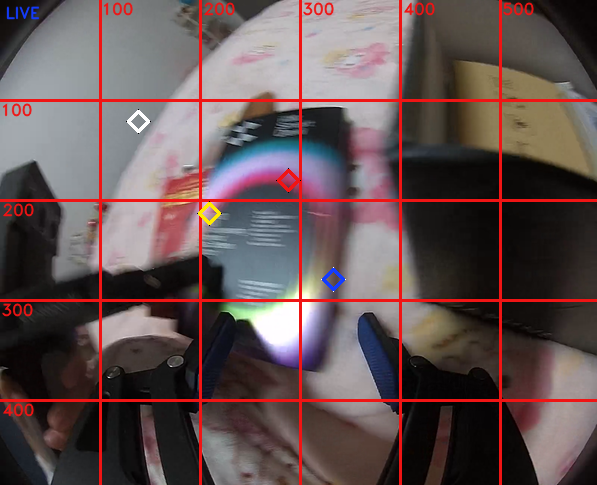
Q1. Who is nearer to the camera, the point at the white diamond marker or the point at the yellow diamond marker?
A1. The point at the yellow diamond marker

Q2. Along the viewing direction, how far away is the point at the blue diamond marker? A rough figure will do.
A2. 5 inches

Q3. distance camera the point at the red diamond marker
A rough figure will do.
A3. 6 inches

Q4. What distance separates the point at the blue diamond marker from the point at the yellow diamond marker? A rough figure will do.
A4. 4 inches

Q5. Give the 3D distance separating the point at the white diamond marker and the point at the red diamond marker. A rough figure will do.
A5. 80 inches

